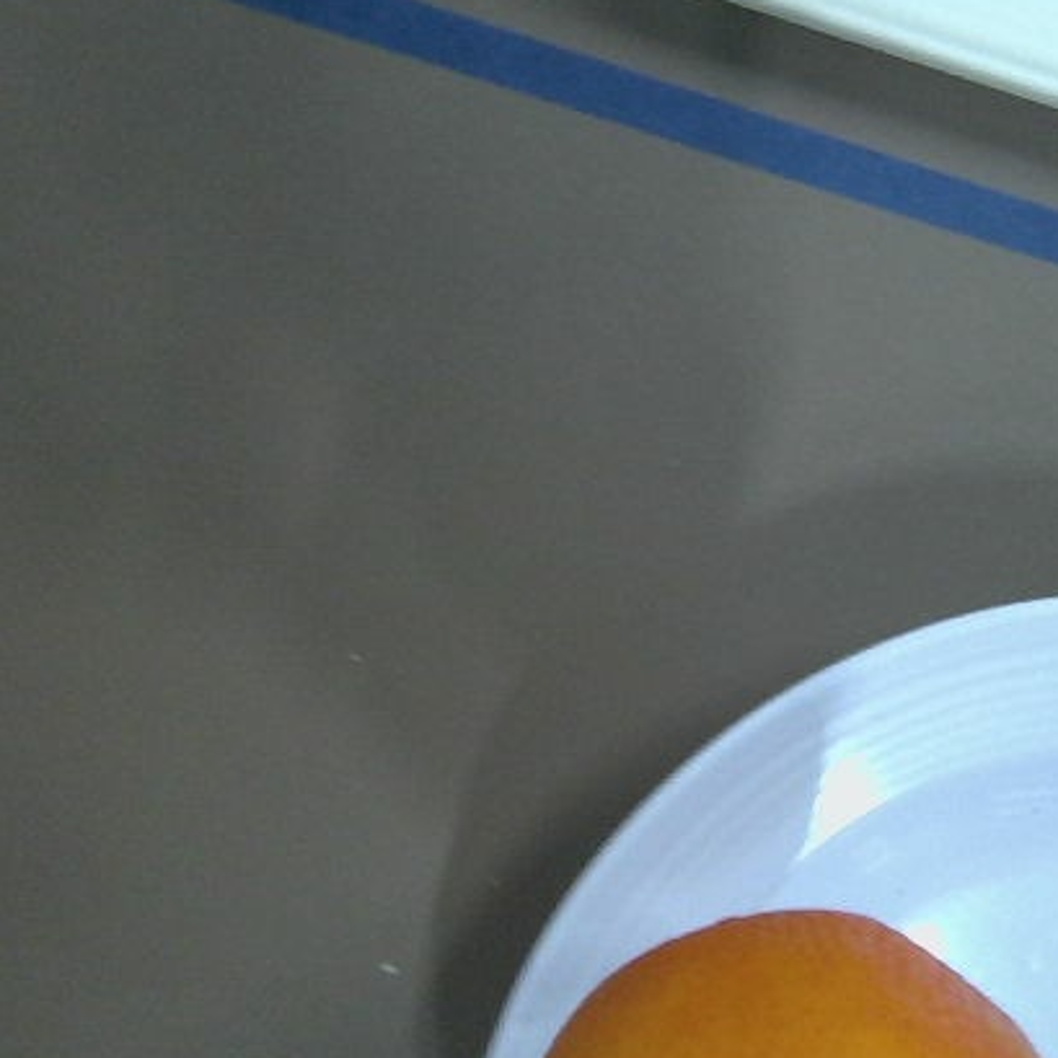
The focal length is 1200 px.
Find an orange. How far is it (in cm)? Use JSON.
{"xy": [795, 1028], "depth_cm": 13.1}
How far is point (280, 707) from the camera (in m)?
0.224
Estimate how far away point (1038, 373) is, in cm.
23.7
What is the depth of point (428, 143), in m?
0.219
